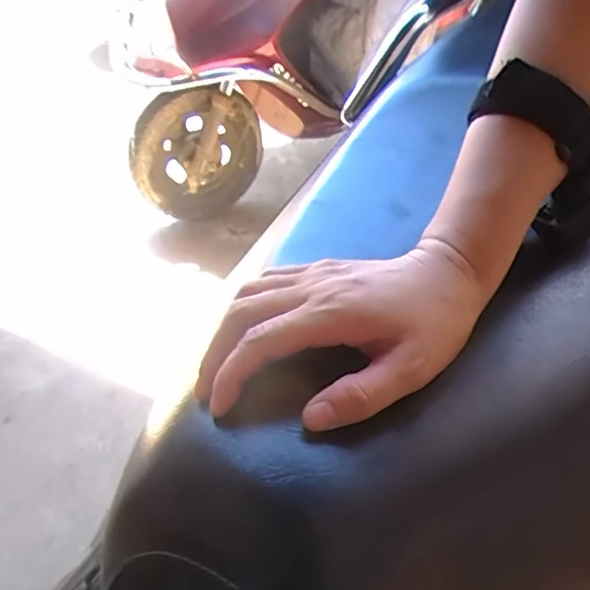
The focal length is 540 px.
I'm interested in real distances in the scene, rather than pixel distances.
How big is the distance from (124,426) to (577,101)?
973 mm

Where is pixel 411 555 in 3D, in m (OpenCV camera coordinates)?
(0.054, 0.120, 0.252)

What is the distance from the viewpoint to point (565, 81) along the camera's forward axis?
0.862 feet

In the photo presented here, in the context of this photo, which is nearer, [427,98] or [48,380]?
[427,98]

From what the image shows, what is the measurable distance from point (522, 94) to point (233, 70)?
106.2cm

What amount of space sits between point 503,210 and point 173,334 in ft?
5.145

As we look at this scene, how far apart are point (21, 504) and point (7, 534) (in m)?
0.058

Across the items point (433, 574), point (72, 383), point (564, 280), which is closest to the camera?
point (433, 574)

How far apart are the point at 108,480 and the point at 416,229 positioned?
88.7cm

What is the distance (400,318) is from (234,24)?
4.119 ft

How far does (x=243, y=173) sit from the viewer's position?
159.4 cm

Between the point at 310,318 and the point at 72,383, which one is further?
the point at 72,383

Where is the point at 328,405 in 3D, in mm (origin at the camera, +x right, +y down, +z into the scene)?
(15, 49, 241)

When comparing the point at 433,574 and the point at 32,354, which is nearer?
the point at 433,574

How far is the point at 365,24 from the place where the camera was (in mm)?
1405

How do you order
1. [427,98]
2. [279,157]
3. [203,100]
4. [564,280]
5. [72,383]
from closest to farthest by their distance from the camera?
[564,280] < [427,98] < [72,383] < [203,100] < [279,157]

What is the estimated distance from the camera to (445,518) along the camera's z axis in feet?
0.848

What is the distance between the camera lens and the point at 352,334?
9.84 inches

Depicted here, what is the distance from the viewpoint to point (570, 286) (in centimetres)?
32.7

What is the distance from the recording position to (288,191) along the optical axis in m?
1.859

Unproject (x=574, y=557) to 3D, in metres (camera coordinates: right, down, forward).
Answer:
(0.137, 0.129, 0.267)

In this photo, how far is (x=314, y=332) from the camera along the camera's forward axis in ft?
0.818

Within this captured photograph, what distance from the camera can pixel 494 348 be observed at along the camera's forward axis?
1.063 feet
